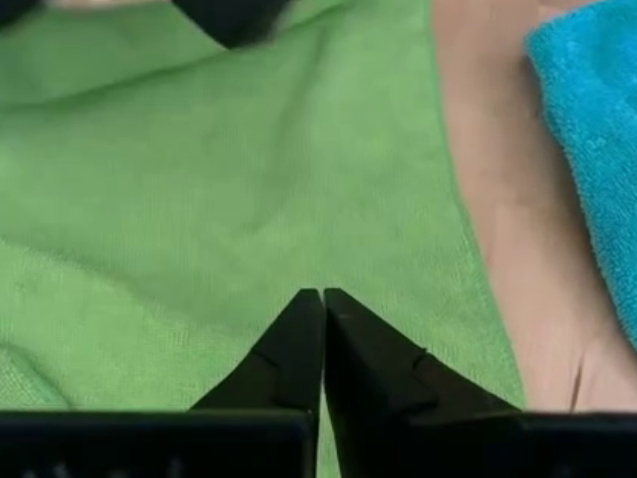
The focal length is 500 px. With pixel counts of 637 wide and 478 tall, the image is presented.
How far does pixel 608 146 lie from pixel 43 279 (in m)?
0.289

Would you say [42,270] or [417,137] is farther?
[417,137]

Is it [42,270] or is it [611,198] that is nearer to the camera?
[42,270]

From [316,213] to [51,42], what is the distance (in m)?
0.184

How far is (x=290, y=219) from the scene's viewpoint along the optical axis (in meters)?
0.251

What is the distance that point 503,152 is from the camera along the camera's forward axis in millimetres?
293

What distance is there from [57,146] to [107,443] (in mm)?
254

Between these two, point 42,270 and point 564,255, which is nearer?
point 42,270

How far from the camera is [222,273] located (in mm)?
234

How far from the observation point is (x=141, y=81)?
0.881 feet

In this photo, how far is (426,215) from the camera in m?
0.266

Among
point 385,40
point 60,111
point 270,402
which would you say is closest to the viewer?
point 270,402

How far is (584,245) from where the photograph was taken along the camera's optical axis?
0.899 ft

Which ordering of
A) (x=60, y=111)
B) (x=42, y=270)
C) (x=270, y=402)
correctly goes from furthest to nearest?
(x=60, y=111) → (x=42, y=270) → (x=270, y=402)

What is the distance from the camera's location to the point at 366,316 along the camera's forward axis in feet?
0.300

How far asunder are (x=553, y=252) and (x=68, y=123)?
0.265 m

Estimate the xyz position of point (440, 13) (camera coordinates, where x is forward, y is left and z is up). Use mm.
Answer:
(337, -80, 150)

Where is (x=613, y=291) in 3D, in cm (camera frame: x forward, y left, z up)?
(25.5, -14.2, -2.6)

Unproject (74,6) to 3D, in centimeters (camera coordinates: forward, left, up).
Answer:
(28.9, 15.1, 14.3)

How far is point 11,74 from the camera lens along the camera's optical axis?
0.260 metres

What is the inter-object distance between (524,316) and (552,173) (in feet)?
0.295

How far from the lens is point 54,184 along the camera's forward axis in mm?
238

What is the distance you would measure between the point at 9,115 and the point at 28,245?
80mm
